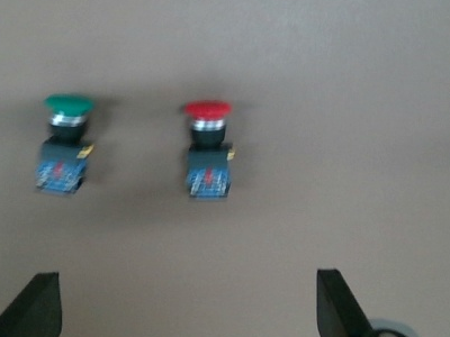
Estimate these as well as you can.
Depth-wise, along the approach, the red button at x=209, y=143 lies in front of the fingers by twenty-one centimetres.
